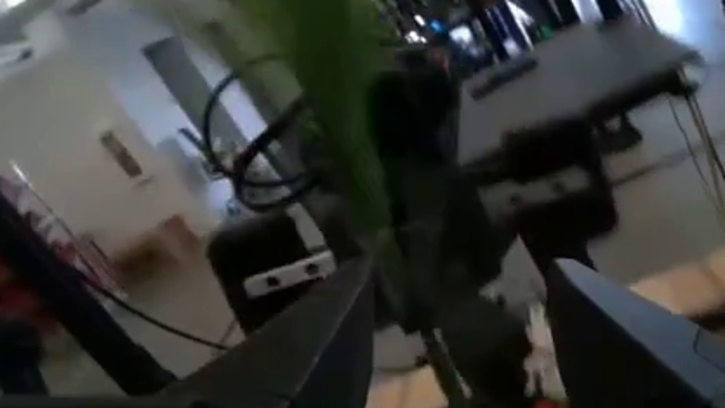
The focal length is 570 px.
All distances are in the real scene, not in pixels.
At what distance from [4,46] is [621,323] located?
5.218 metres

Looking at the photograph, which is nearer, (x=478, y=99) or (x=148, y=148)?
(x=478, y=99)

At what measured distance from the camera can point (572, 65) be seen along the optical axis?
50.19 inches

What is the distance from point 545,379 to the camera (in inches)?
24.16

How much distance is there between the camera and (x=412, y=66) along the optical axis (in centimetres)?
24.8

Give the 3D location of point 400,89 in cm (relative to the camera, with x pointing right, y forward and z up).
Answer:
(1.7, 25.0, 5.1)

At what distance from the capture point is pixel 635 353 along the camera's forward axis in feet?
0.233

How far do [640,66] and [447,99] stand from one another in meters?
0.947

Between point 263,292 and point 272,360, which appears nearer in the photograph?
point 272,360

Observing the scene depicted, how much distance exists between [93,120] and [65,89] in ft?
0.993

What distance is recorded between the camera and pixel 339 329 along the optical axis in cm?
7.8

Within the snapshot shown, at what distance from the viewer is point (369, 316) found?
99mm

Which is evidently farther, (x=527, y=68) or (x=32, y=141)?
(x=32, y=141)

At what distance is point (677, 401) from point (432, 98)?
0.202 m

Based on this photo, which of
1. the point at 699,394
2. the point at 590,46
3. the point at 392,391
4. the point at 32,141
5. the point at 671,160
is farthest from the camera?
the point at 32,141

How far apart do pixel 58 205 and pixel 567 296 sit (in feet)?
16.595

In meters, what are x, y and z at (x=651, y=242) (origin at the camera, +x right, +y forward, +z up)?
(1.213, 2.283, -0.162)

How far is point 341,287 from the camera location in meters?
0.093

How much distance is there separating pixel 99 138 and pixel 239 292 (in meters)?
4.836

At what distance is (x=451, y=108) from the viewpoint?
260 mm

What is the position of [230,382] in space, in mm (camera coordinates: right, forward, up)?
(-14, 63, -19)

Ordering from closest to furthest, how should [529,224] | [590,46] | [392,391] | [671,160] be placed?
[529,224] → [392,391] → [590,46] → [671,160]

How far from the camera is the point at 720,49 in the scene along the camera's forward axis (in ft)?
11.145
